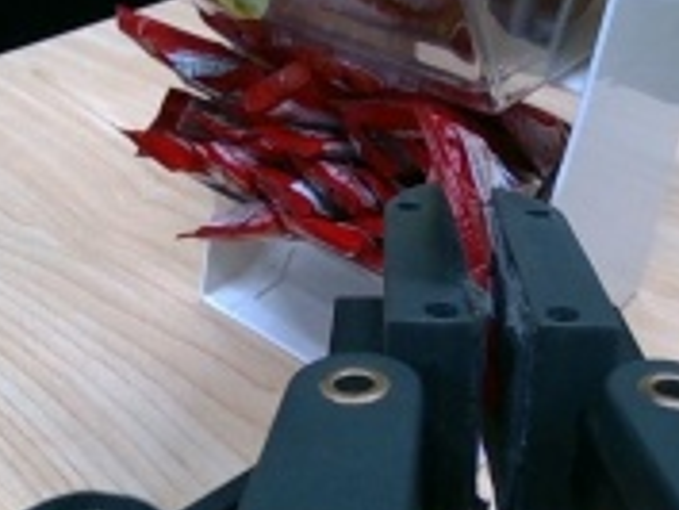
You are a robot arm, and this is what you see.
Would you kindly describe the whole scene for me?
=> A dark gripper is holding a shiny red packet between its two jaws. Behind it, a pile of similar red packets sits in a white container, with a clear plastic container above them. Everything rests on a light wood-grain surface.
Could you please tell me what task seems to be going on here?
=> Picking up a small packet.
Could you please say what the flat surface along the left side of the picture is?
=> It is a light-coloured tabletop with a wood grain.
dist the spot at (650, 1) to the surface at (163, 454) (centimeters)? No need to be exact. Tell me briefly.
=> approx 21 cm
